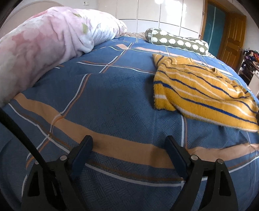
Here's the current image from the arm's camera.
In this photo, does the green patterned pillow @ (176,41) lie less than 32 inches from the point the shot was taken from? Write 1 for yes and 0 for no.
1

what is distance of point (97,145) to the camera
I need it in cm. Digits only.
10.6

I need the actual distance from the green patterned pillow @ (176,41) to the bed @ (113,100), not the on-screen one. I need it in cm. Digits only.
55.6

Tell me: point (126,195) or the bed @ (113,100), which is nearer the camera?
point (126,195)

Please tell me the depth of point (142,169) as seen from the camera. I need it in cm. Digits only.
8.9

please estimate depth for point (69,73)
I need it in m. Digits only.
0.206

